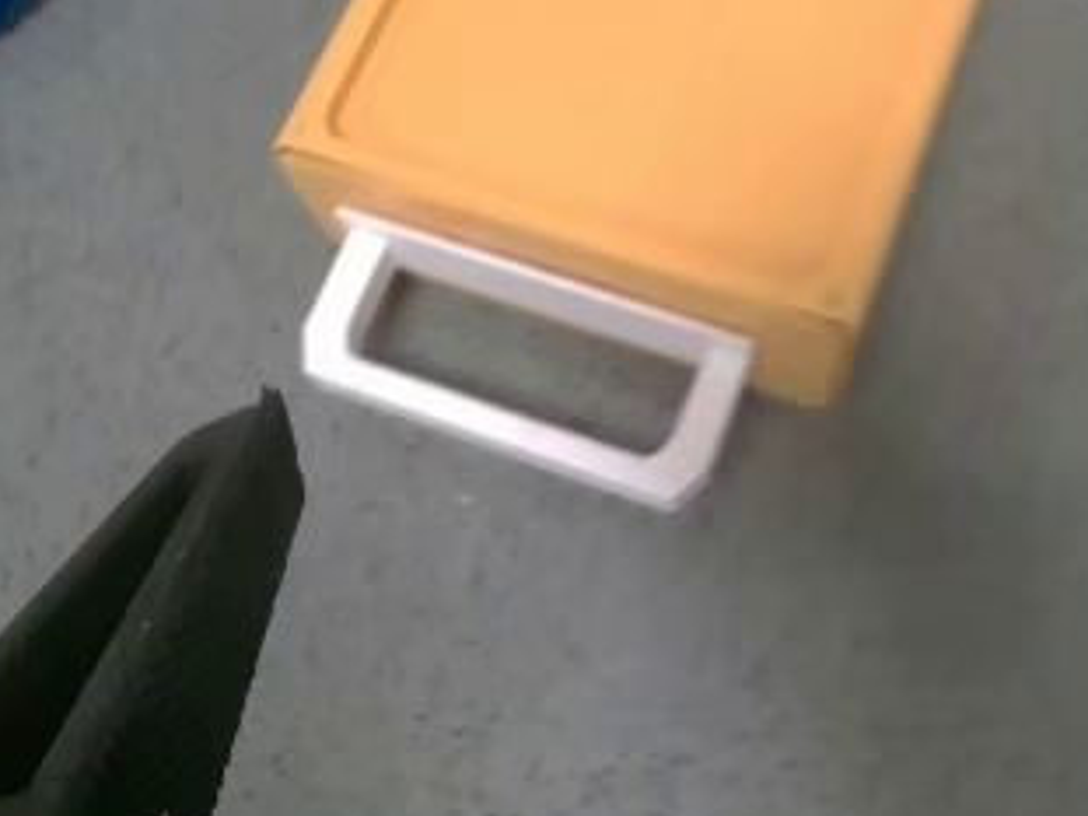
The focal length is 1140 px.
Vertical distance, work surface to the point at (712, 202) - 0.075 m
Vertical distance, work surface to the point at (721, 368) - 0.044 m
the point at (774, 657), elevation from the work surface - 0.000 m
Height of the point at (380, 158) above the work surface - 0.079 m
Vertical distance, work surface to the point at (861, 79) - 0.074 m
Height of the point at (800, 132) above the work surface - 0.074 m
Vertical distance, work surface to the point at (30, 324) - 0.000 m
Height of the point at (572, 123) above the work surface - 0.075 m
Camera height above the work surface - 0.388 m
